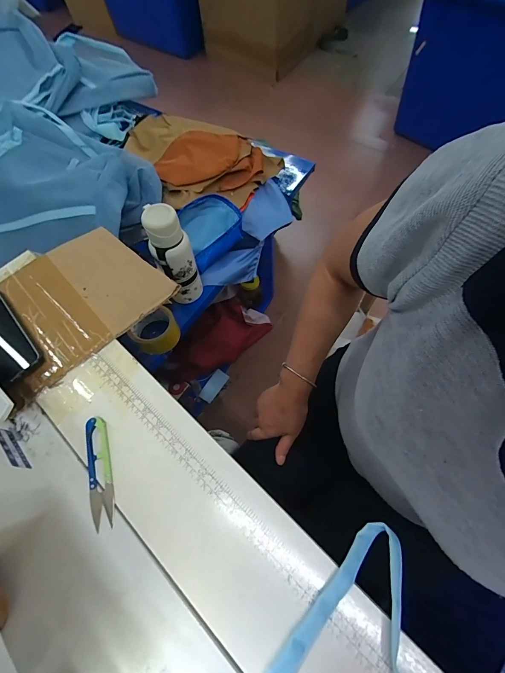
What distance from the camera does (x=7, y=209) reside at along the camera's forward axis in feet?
2.458

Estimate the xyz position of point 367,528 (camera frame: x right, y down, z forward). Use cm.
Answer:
(12.0, 20.0, 32.6)

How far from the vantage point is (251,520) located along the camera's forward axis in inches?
12.96

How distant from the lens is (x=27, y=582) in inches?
12.04

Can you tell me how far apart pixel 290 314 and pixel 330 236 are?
0.777 metres

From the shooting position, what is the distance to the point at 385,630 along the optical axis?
28.3 centimetres

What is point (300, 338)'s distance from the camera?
46.0cm

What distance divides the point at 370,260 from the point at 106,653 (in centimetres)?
42.6

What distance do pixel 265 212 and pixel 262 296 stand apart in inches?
17.43

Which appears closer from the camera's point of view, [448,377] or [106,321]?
[448,377]

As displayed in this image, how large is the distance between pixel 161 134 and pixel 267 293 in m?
0.613

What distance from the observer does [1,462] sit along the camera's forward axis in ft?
1.035

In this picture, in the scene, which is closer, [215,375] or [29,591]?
[29,591]

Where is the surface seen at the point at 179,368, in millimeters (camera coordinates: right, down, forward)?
(-262, 116, 1123)

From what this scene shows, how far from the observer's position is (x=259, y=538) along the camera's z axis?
32.2 centimetres

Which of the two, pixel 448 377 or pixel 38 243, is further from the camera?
pixel 38 243

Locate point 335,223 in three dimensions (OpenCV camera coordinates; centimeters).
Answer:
(46.9, -63.7, 175.3)

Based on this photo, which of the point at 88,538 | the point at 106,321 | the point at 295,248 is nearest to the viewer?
the point at 88,538

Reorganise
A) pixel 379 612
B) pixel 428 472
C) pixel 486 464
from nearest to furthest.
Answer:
1. pixel 486 464
2. pixel 428 472
3. pixel 379 612

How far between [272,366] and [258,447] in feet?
2.086

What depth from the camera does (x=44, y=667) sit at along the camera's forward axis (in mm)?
281

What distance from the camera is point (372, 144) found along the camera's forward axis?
1.762 m

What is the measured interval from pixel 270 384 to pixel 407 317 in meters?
0.950
